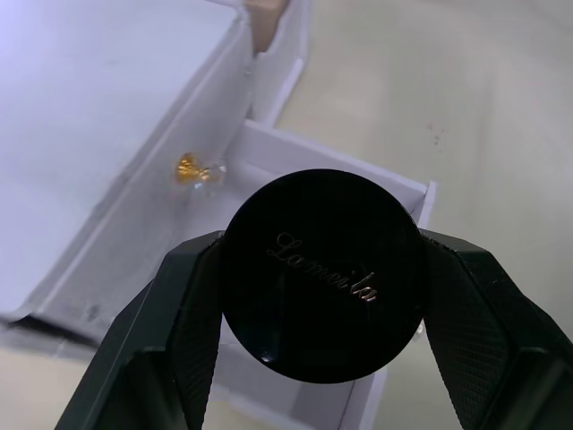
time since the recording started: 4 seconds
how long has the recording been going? it's been going for 4 seconds.
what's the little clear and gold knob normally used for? pulling a drawer open
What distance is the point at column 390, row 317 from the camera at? 8.2 centimeters
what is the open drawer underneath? the round black item
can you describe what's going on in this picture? a gripper with dark jaws is holding a round, shiny black item with cursive lettering on it. below it is an open white drawer, part of a white piece of furniture with a clear and gold knob. the surface around it is a plain pale color.
